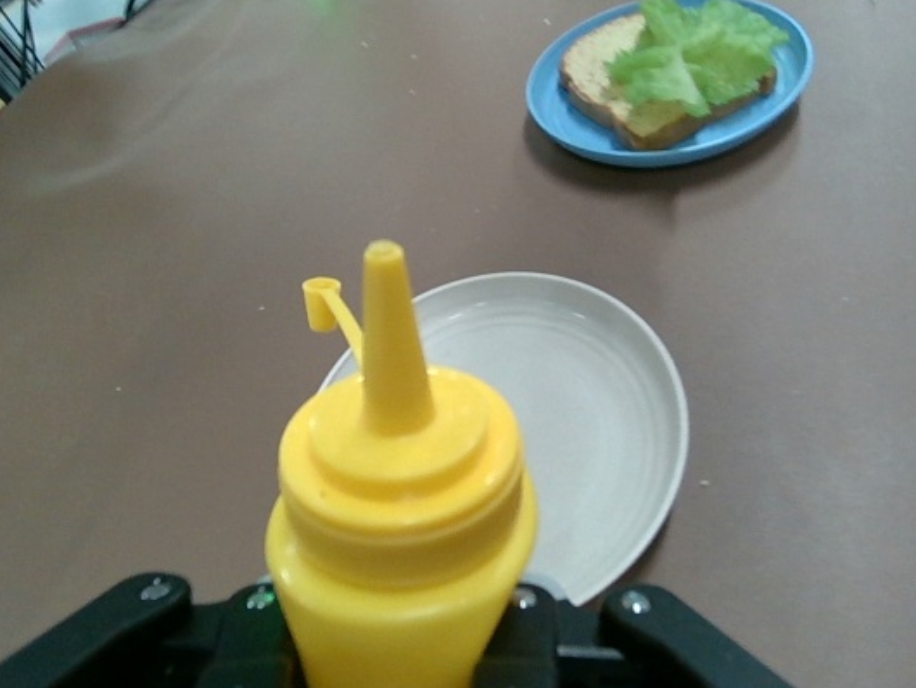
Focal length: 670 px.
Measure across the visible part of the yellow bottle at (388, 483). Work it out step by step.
Real size ≈ 4.2 cm
Edges: (279, 467), (535, 506)
Apparent size = √((535 - 279)² + (506 - 467)²) = 259 px
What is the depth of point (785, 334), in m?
0.35
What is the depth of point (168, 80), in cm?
75.5
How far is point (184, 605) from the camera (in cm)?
11.9
